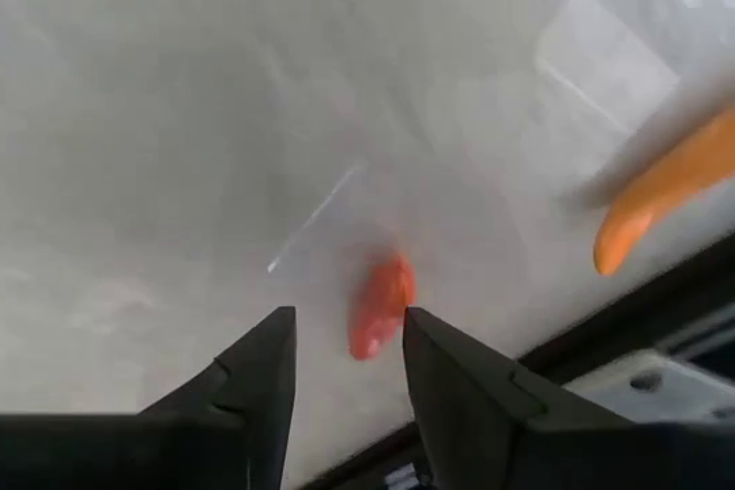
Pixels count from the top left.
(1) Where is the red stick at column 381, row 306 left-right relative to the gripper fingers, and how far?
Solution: 0.4 in right
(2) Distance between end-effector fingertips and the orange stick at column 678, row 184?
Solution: 3.1 in
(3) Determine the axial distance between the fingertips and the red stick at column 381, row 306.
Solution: 0.7 in
